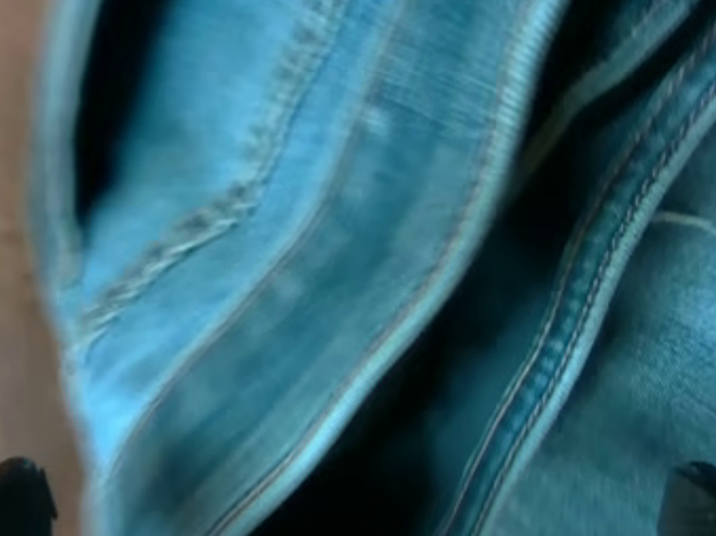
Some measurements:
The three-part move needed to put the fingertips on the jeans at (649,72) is 5.9 centimetres right, 4.6 centimetres up and 6.8 centimetres forward.
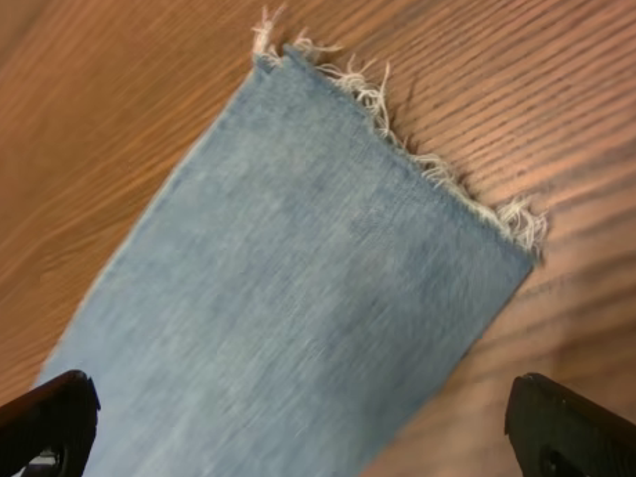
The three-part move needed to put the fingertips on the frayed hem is 7.3 centimetres right, 1.1 centimetres up and 6.5 centimetres forward.
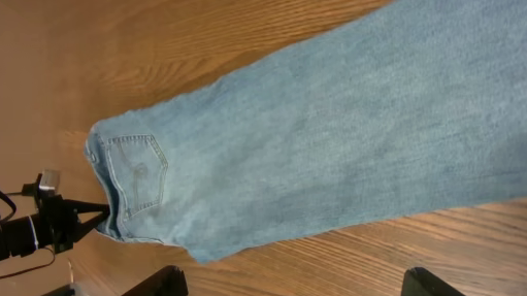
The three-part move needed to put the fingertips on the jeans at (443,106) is 11.8 centimetres right, 0.1 centimetres up and 18.7 centimetres forward.
